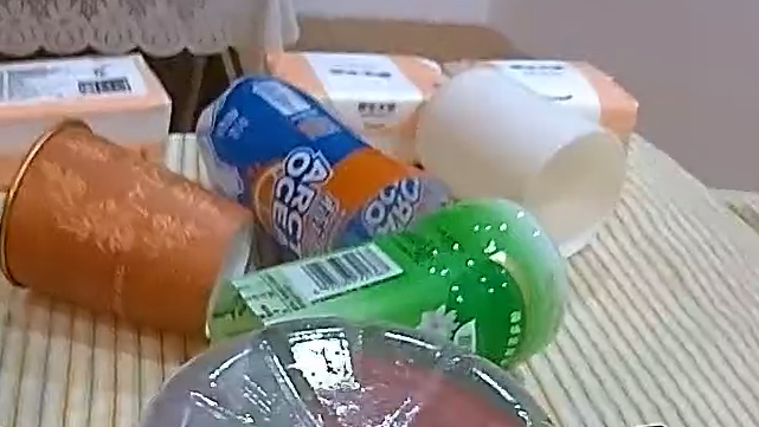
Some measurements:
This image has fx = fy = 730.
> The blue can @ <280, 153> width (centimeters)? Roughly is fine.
roughly 6 centimeters
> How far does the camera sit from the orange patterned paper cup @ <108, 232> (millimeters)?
roughly 257 millimeters
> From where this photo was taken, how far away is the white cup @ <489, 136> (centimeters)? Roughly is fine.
roughly 35 centimeters
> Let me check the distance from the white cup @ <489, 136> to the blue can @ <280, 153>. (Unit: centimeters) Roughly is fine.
roughly 11 centimeters
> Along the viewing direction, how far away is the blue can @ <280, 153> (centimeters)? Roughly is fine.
roughly 31 centimeters
